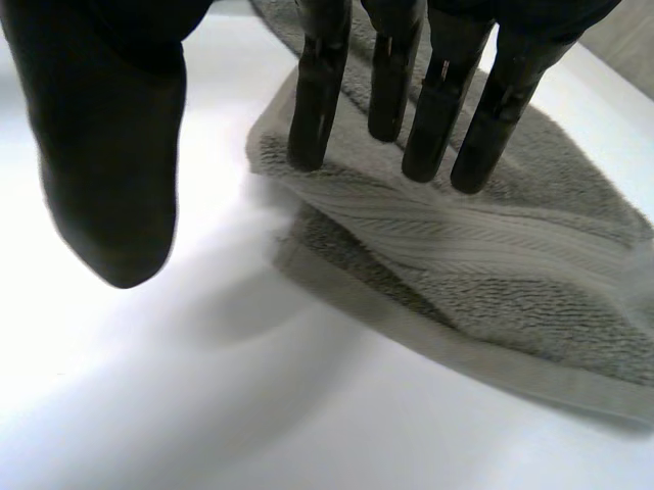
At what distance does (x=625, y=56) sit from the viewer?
24.58 inches

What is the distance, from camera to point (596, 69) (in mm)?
606

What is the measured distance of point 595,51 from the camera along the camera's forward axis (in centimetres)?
65.1
